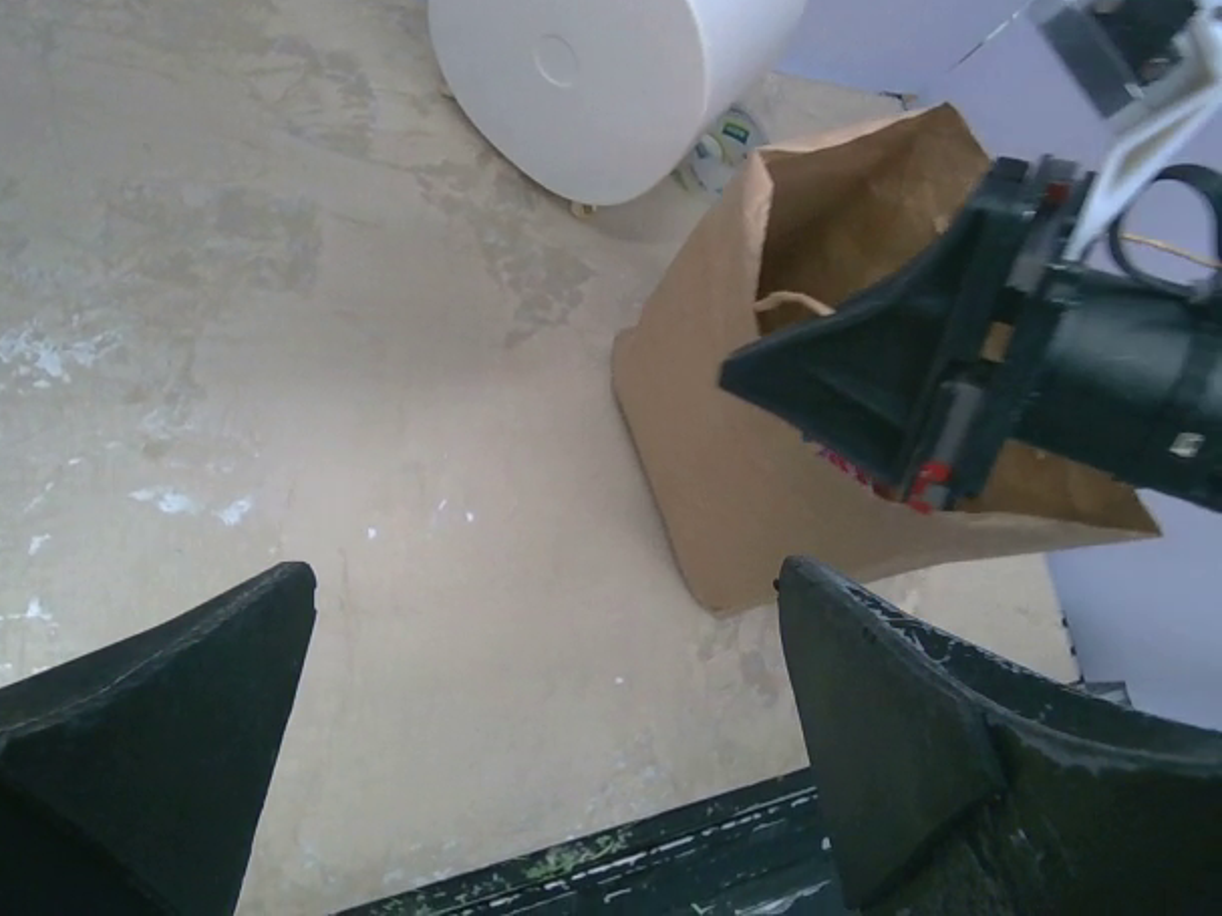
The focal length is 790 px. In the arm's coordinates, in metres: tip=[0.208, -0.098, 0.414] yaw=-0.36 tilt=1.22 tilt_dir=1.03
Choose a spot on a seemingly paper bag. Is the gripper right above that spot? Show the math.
Seemingly paper bag: pixel (822, 216)
Going straight down, the gripper lands at: (295, 677)
Error right in the picture ≈ 0.277 m
Error up in the picture ≈ 0.290 m
Picture right, in the arm's axes = (cos(yaw), sin(yaw)) = (cos(-0.36), sin(-0.36)) = (0.936, -0.352)
Picture up, in the arm's axes = (-sin(yaw), cos(yaw)) = (0.352, 0.936)
Move = error right * picture right + error up * picture up = 0.277 * (0.936, -0.352) + 0.290 * (0.352, 0.936) = (0.361, 0.174) m
Target = tip + move = (0.208, -0.098) + (0.361, 0.174) = (0.569, 0.076) m
Distance to move = sqrt(0.361^2 + 0.174^2) = 0.401 m
Lined up (within 0.02 m)? 0.401 >= 0.02, so no
